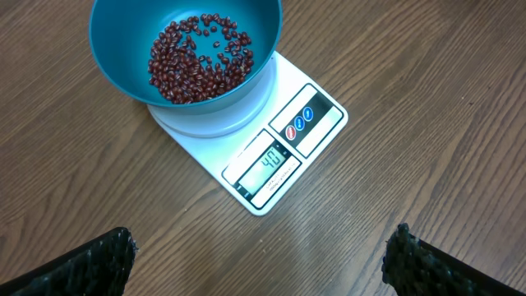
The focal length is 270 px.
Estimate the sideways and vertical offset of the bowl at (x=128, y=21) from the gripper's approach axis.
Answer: 13.6 centimetres left and 7.0 centimetres up
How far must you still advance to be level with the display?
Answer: About 17.3 centimetres
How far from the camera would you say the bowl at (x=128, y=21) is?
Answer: About 26.5 centimetres
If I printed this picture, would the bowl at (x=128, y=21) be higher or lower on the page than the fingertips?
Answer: Higher
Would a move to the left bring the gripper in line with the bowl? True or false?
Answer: True
